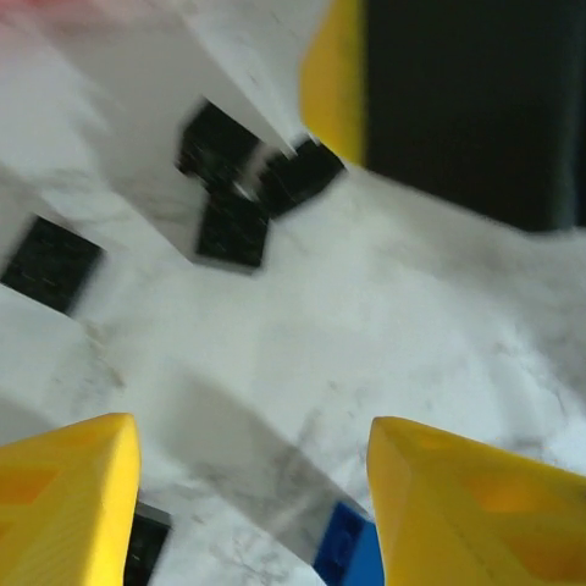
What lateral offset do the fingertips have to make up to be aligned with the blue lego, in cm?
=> 3.8 centimeters right
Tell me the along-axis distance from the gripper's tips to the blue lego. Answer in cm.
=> about 4.6 centimeters
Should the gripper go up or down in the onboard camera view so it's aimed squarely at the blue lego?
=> down
